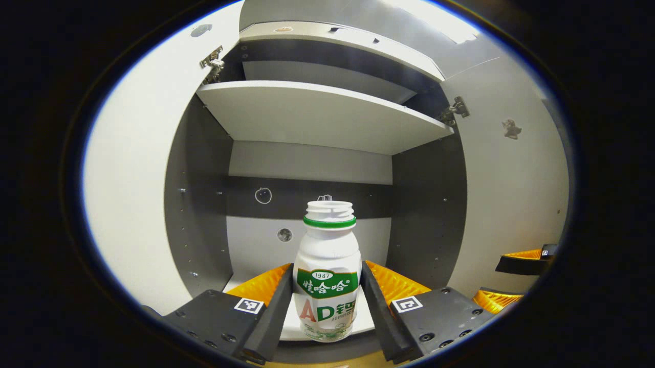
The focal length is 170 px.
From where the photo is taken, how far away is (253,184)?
394 millimetres

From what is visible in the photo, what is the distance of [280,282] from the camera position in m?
0.100

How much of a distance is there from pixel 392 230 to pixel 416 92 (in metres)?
0.503

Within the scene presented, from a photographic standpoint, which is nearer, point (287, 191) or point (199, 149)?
point (199, 149)

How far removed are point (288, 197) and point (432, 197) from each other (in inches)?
14.30

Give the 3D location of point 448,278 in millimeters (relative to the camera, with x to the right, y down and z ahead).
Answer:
(269, 232, 229)

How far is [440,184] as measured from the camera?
0.314m

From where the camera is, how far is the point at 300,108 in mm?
255

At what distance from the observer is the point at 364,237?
18.41 inches

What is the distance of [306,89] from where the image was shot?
204 mm

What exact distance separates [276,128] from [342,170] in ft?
0.740

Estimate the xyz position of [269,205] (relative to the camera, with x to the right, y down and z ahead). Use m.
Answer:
(-0.146, 0.056, 0.401)

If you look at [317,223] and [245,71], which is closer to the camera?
[317,223]

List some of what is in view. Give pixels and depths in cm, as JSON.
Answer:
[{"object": "bottle", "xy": [327, 278], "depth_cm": 9.7}]

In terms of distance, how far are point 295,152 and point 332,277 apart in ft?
1.284

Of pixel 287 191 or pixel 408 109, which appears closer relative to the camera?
pixel 408 109

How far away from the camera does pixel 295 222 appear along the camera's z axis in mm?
413

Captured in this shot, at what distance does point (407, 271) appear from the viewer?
1.233 feet
